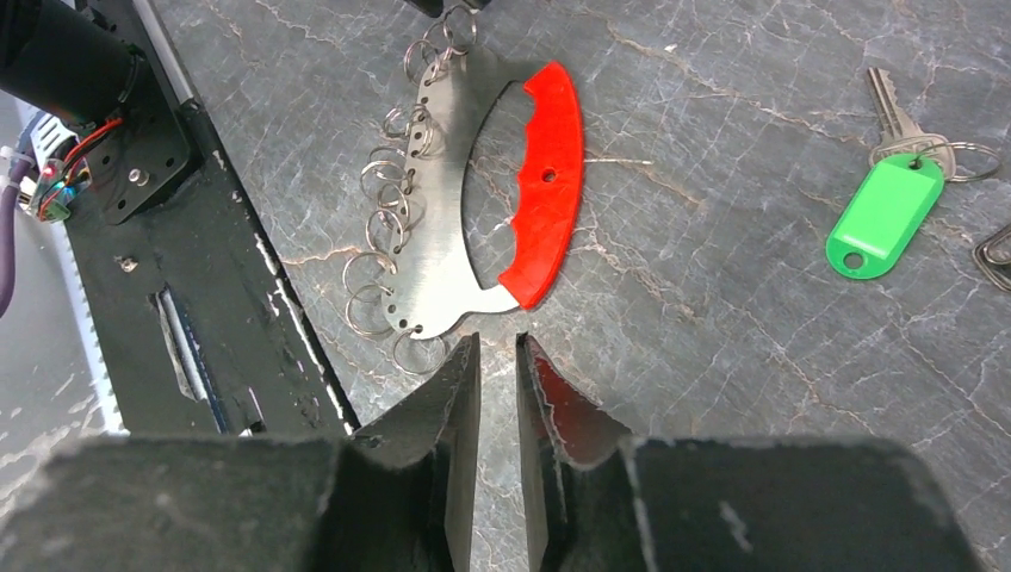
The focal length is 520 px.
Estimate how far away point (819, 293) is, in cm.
18.6
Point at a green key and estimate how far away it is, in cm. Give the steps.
Pixel: (893, 201)
Edges: (844, 276), (922, 157)
Apparent span = √((922 − 844)² + (276 − 157)²) = 142 px
Real span ≈ 5.0 cm
Distance = focal length × real span ÷ apparent span = 520 × 5.0 ÷ 142 = 18.3 cm
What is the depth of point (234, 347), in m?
0.262
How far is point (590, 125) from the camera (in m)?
0.231
